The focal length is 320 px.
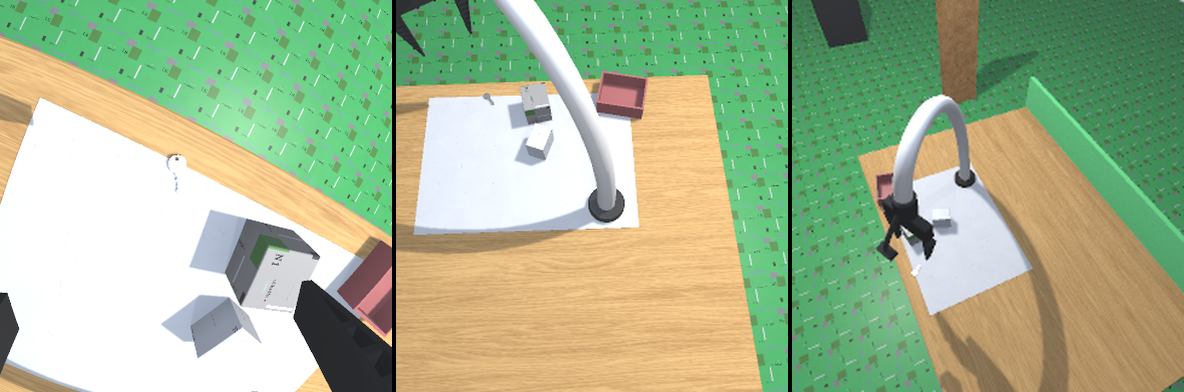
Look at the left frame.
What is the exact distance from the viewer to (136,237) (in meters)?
0.349

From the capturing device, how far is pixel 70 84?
0.946 ft

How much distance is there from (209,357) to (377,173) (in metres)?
1.358

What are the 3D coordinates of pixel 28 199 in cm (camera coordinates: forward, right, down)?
(31.4, -18.0, 0.5)

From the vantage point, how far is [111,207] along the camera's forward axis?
0.333 m

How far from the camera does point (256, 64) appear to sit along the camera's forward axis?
44.25 inches

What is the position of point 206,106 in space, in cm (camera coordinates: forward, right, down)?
(114.2, 4.0, -32.5)

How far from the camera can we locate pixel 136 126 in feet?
1.029

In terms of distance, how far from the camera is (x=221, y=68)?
3.634ft

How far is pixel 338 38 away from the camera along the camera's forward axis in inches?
44.97

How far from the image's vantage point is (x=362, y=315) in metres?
0.392

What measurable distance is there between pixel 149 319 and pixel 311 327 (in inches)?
12.68

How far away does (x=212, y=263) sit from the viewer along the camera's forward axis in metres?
0.375

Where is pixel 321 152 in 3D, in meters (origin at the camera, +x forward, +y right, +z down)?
(1.279, 0.531, -0.177)
